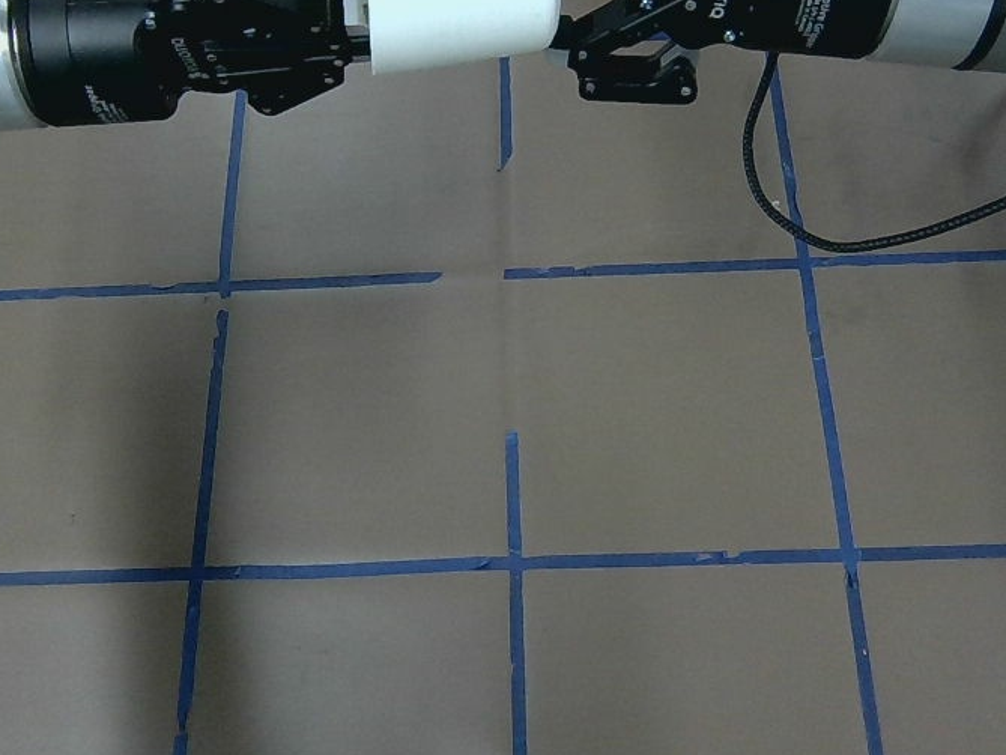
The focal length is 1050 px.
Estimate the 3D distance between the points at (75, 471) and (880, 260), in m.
0.674
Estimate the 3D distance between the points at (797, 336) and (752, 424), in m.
0.085
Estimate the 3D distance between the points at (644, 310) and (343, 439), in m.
0.266
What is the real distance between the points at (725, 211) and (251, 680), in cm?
53.2
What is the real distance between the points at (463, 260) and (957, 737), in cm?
50.8
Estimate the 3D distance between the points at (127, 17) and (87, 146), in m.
0.528
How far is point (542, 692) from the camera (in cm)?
74.3
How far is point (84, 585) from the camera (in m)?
0.795
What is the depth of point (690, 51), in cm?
51.8
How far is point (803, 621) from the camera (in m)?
0.759
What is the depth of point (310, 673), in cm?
76.2
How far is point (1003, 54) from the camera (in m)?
0.472
